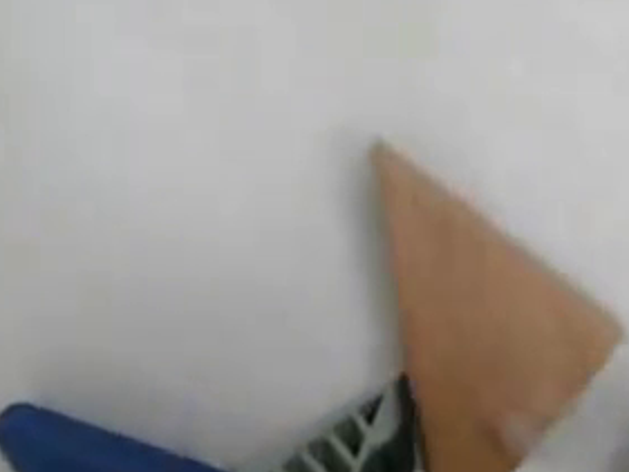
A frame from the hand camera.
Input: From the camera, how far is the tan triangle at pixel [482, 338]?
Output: 0.121 m
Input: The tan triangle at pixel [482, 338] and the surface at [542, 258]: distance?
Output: 0.012 m
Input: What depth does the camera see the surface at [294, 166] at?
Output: 0.124 m
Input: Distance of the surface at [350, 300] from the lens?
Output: 0.128 m
